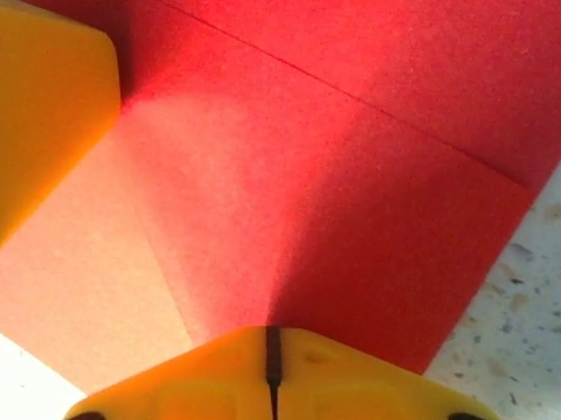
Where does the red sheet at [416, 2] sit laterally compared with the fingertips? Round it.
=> About 0.02m to the right, I think.
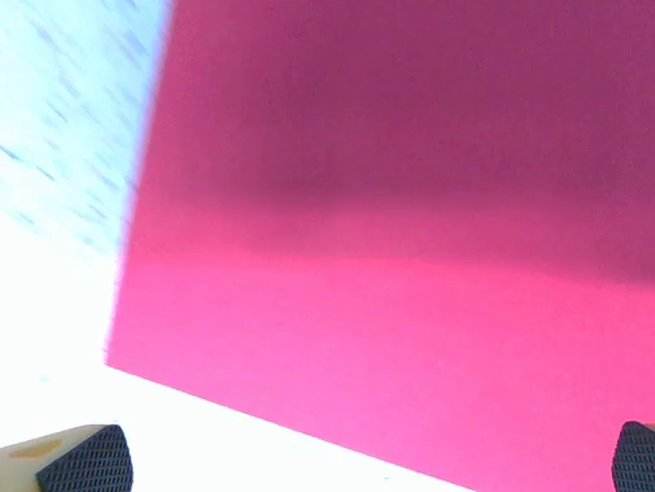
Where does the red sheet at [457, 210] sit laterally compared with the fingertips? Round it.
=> About 0.02m to the right, I think.
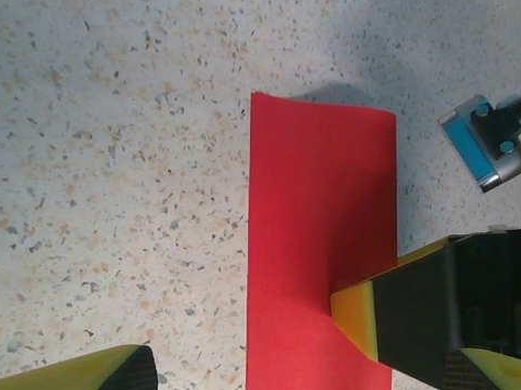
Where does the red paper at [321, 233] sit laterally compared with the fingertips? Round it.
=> About 0.01m to the right, I think.
